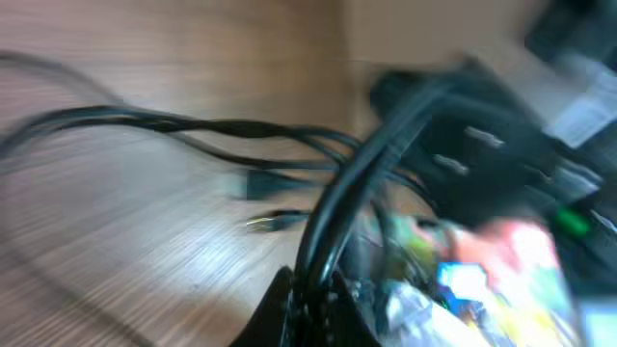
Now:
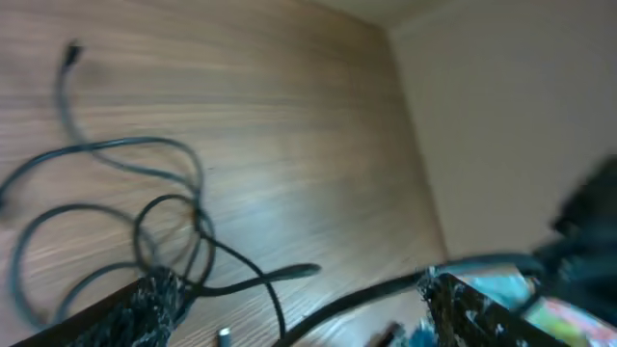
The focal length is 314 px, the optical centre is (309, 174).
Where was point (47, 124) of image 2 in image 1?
out of view
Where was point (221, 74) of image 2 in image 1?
out of view
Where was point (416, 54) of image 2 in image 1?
out of view
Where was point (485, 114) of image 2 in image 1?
[418, 41]
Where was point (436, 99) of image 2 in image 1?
[368, 12]
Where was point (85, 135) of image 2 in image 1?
out of view
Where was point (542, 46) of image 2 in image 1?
out of view
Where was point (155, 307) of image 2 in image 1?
on the gripper
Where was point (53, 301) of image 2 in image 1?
out of view
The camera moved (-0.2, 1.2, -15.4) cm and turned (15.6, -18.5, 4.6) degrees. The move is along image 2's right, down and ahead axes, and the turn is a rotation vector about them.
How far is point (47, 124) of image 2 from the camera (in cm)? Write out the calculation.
Match in image 1: out of view, so can't triangulate
Depth by eye ≈ 30.3 cm
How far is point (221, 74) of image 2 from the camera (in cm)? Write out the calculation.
Match in image 1: out of view, so can't triangulate
Depth by eye ≈ 46.5 cm
